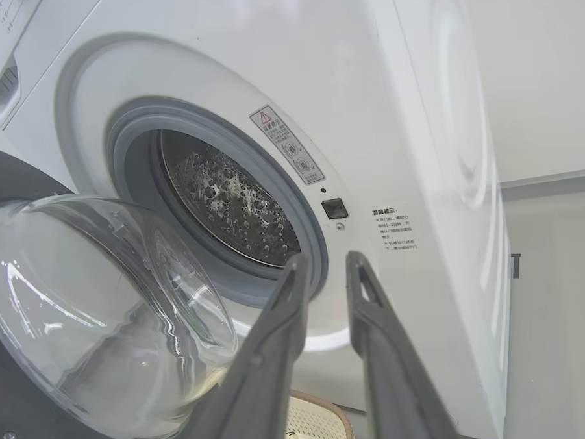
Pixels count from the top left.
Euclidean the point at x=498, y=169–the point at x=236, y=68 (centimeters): 79.3
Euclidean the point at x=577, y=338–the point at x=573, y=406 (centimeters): 12.5
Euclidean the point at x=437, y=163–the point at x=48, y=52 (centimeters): 38.5
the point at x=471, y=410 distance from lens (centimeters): 40.0
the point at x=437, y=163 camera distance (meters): 0.257
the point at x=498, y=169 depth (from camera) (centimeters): 78.9
